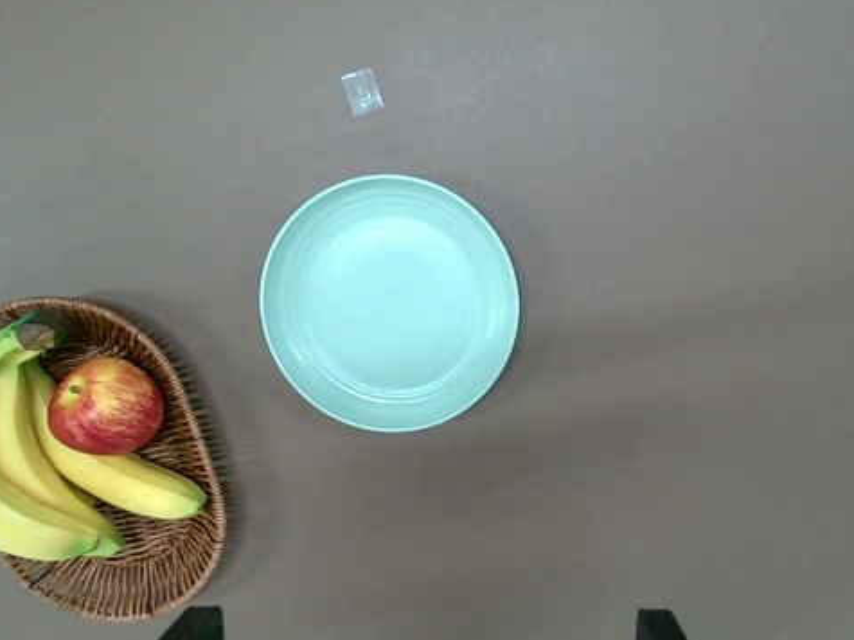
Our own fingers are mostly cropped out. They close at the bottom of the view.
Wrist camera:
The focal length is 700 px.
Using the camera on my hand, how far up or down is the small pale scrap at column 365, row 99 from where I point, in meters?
up: 0.225
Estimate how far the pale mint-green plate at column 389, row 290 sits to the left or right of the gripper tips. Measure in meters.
left: 0.059
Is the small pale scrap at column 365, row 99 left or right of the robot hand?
left
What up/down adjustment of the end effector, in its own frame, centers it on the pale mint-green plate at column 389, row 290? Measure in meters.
up: 0.083
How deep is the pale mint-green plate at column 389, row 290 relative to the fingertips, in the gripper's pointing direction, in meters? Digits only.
0.392
